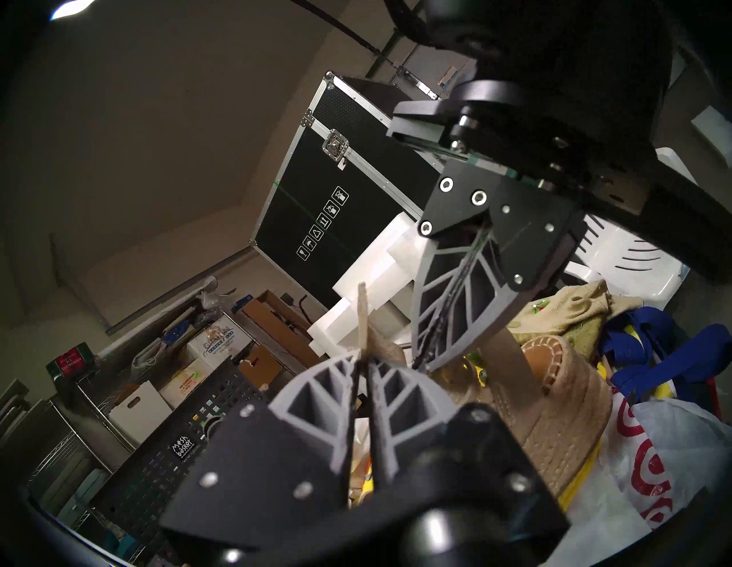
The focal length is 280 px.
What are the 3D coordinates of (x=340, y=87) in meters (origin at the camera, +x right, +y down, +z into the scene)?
(-0.095, -0.765, 1.029)

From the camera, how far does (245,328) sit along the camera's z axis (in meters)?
2.70

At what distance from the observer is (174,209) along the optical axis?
2766mm

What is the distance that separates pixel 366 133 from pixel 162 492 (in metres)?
1.30

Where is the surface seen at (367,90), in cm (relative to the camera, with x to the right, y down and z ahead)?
(1.1, -82.9, 113.6)

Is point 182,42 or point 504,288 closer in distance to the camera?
point 504,288

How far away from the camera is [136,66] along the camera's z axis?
56.68 inches

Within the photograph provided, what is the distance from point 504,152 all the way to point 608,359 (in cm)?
26.5

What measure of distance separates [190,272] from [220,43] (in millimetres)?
2108

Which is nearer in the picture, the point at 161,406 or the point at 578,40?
the point at 578,40

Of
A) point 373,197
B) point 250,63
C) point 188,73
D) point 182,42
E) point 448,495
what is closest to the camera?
point 448,495

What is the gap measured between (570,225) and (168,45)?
2.62 meters

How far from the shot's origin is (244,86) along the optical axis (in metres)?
2.41

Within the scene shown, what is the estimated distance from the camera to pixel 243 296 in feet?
9.83

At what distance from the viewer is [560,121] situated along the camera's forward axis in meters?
0.06

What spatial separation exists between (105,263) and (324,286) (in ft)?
7.46

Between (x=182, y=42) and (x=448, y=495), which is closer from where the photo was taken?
(x=448, y=495)

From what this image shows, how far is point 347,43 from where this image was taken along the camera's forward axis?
2657mm

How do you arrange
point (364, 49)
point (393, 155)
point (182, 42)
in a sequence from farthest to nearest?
point (364, 49), point (182, 42), point (393, 155)

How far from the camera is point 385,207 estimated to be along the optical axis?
4.037ft

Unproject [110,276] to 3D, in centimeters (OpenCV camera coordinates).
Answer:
(-230.6, -4.2, 218.9)

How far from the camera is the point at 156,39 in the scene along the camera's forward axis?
1.40 meters

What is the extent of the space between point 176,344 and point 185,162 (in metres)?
1.75
